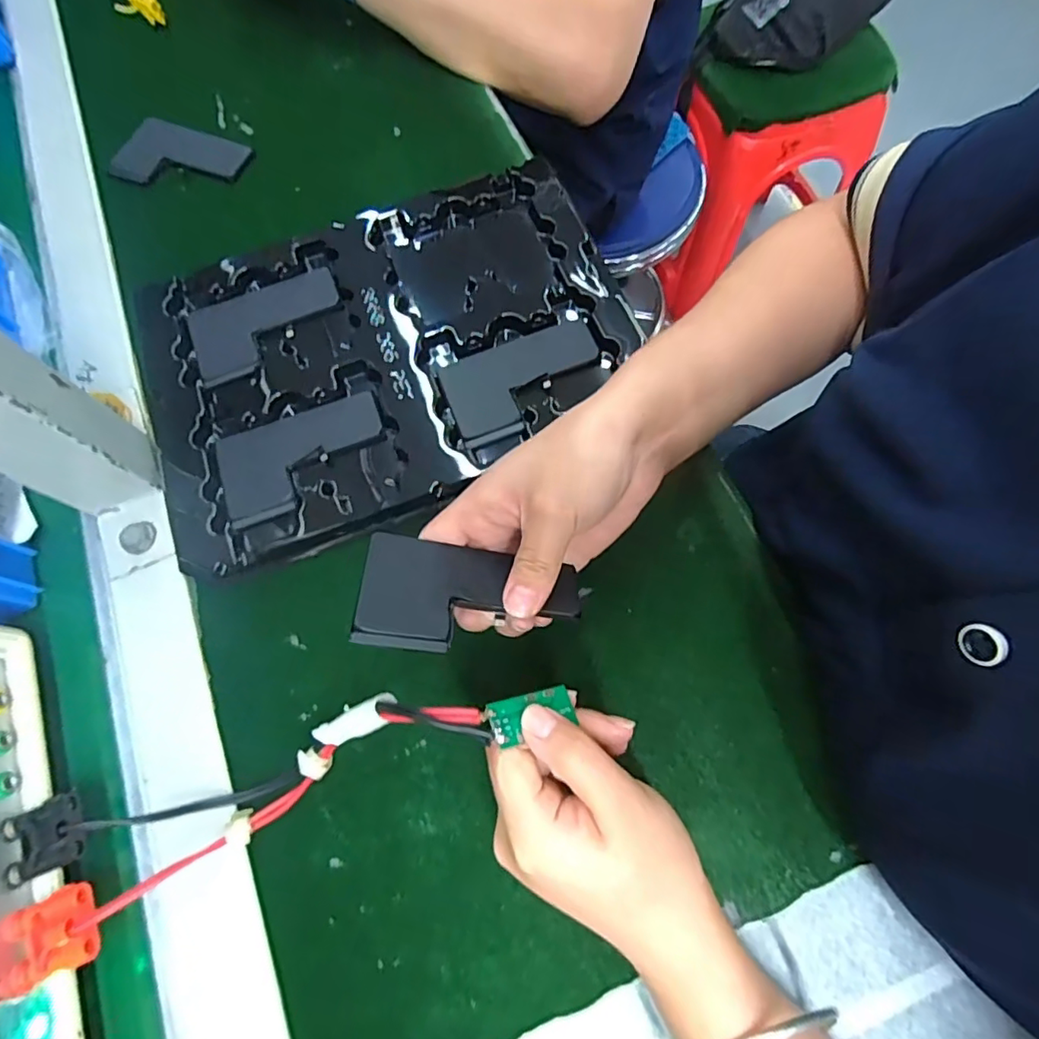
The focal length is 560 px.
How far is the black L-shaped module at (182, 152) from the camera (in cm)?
41.7
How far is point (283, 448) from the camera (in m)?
0.324
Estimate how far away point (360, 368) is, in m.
0.339
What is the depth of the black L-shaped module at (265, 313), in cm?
36.2
